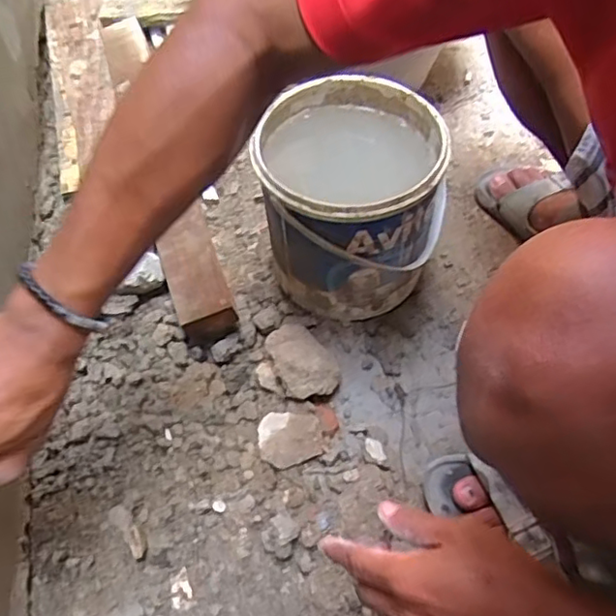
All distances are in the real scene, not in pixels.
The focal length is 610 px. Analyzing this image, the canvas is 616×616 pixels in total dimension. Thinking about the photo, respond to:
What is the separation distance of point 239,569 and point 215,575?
0.075ft

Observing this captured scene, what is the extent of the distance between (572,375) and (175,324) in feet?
1.650

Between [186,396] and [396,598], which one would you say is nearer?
[396,598]

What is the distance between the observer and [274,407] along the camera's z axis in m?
0.633

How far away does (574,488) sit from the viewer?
252 millimetres

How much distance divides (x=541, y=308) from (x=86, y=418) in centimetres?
50.5

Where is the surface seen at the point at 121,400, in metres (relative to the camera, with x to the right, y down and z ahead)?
(-0.191, 0.095, 0.622)

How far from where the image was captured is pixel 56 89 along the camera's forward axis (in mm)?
825

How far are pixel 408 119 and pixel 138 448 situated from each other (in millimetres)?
424

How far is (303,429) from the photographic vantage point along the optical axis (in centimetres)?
59.8

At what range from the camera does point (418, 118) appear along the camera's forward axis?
0.609 meters

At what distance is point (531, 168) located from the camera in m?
0.750

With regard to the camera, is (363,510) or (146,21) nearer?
(363,510)

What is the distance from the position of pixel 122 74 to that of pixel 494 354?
703mm

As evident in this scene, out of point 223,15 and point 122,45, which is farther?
point 122,45

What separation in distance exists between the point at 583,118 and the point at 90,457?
0.540m

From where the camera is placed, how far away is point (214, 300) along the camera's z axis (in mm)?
632

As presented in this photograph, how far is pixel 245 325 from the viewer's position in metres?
0.676

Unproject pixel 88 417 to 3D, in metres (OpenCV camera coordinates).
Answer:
(-0.222, 0.111, 0.615)

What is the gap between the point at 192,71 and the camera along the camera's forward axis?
346mm

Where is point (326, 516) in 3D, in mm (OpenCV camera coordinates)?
(18, 197, 574)

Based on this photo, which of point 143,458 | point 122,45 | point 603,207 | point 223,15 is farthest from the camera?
point 122,45

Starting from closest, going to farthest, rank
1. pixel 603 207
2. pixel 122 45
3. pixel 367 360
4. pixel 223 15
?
1. pixel 223 15
2. pixel 603 207
3. pixel 367 360
4. pixel 122 45
